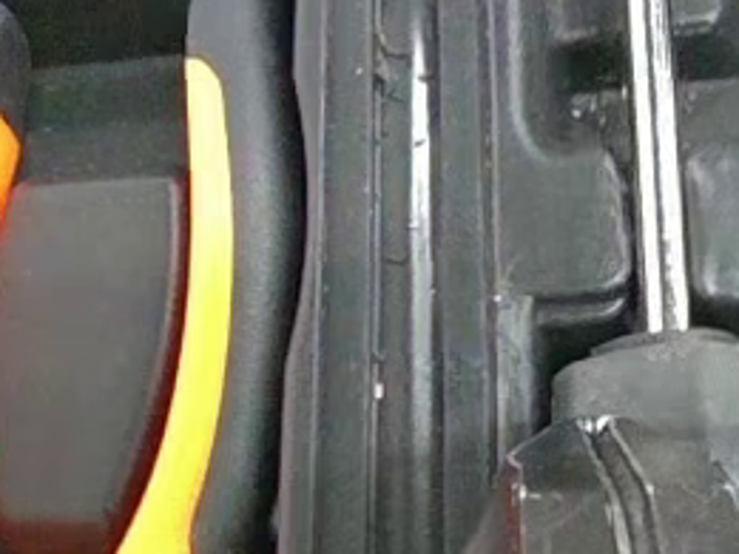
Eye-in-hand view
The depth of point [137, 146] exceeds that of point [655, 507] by 36 mm.
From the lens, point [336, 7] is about 124 mm away.
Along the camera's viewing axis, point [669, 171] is 111 mm out.
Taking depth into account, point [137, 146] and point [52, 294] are 22 mm apart.
